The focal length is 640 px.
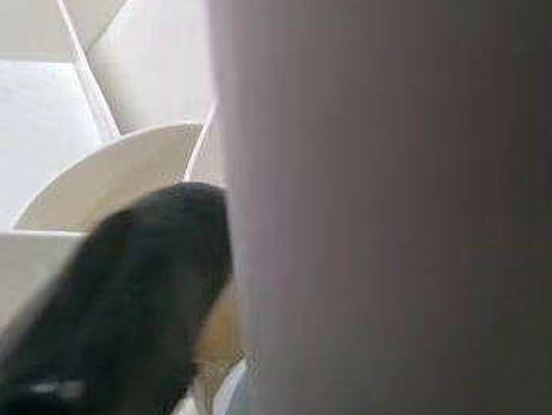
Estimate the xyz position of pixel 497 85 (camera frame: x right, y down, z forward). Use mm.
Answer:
(16, -9, 44)

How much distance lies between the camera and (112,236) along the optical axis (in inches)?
2.92

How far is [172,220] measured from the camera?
76 mm

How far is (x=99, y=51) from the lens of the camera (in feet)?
0.77

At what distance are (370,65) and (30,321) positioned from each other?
0.04m

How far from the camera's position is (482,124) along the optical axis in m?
0.05

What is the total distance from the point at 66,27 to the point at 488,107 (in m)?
0.23

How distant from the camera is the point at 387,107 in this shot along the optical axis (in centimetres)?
4.9

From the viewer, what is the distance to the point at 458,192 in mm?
50

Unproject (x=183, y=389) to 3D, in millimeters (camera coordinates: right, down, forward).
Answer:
(-9, 18, 70)

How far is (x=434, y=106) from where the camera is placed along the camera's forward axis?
4.7cm

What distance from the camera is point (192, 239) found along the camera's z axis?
2.94 inches

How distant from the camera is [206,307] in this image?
0.07 m

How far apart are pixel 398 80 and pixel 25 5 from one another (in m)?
0.24

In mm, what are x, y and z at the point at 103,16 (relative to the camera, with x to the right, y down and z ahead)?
(-68, -76, 257)

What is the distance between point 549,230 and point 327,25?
24mm
